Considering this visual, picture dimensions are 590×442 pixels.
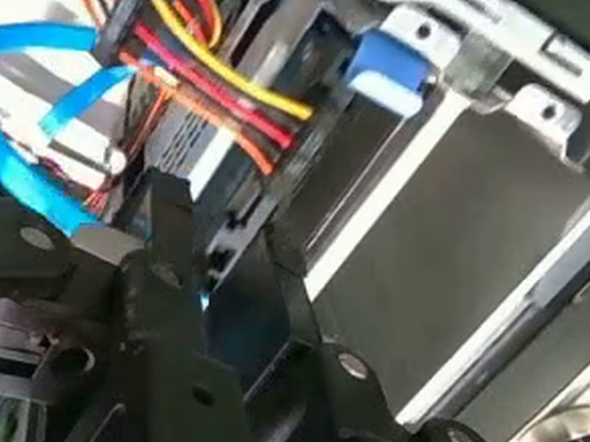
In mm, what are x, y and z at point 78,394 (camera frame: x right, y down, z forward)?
(-29, 24, 106)

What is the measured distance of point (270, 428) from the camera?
123 mm

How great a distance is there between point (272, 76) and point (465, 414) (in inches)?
3.90

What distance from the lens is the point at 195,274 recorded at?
4.82 inches

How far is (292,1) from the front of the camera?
198 millimetres

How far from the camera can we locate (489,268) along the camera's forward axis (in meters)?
0.239

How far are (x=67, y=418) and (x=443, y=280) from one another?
0.181 m

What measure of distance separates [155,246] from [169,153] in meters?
0.113

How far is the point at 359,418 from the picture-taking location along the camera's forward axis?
0.112m

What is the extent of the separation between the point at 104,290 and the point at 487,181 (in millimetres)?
178

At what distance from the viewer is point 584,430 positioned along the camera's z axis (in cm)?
45.8

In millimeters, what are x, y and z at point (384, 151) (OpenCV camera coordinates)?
(20, -16, 197)

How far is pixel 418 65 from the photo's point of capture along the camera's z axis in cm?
18.4

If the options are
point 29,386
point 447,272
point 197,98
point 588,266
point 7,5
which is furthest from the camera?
point 7,5

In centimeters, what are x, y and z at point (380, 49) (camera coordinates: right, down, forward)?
(1.7, -3.6, 18.1)

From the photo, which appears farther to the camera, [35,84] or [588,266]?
[35,84]

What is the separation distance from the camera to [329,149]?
0.194m

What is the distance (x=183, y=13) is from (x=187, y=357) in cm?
10.6

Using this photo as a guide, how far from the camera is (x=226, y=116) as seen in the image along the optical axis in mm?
182

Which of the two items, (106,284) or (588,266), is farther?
(588,266)

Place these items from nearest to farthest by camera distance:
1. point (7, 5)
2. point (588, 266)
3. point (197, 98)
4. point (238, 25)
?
point (197, 98), point (588, 266), point (238, 25), point (7, 5)

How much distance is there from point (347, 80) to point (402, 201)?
0.142 m

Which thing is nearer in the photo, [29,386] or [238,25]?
[29,386]
